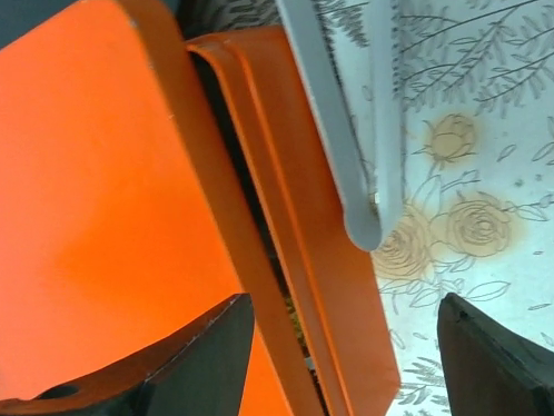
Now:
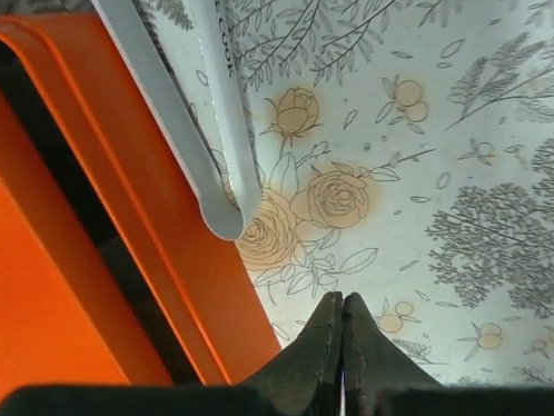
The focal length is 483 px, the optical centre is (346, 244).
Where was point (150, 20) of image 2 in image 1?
[330, 36]
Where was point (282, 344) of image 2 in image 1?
[396, 349]
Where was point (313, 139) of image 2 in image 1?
[464, 166]
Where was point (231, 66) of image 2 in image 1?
[397, 85]
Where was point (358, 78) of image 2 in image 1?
[523, 113]
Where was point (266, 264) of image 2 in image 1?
[395, 274]
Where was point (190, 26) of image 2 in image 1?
[365, 44]
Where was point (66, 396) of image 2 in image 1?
on the gripper
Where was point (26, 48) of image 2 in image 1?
[224, 67]
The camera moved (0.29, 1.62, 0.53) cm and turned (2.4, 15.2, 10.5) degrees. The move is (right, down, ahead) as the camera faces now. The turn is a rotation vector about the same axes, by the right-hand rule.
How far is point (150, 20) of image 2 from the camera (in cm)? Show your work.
In image 1: (330, 36)
Lens distortion: small
With the camera's turn undone = (330, 36) rotated by (-2.4, -15.2, -10.5) degrees = (161, 67)
Shift in y = 67 - 20 = 47 px
Pixels from centre = 67 - 244 = -177 px
Depth = (focal length * move down - pixels from centre * move ahead) / shift = (483 * 1.62 - (-177) * 0.53) / 47 = (782.46 - (-93.81)) / 47 = 876.27 / 47 = 18.6 cm
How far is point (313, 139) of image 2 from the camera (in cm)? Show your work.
In image 1: (464, 166)
Lens distortion: small
With the camera's turn undone = (464, 166) rotated by (-2.4, -15.2, -10.5) degrees = (320, 180)
Shift in y = 180 - 139 = 41 px
Pixels from centre = 180 - 244 = -64 px
Depth = (focal length * move down - pixels from centre * move ahead) / shift = (483 * 1.62 - (-64) * 0.53) / 41 = (782.46 - (-33.92)) / 41 = 816.38 / 41 = 19.9 cm
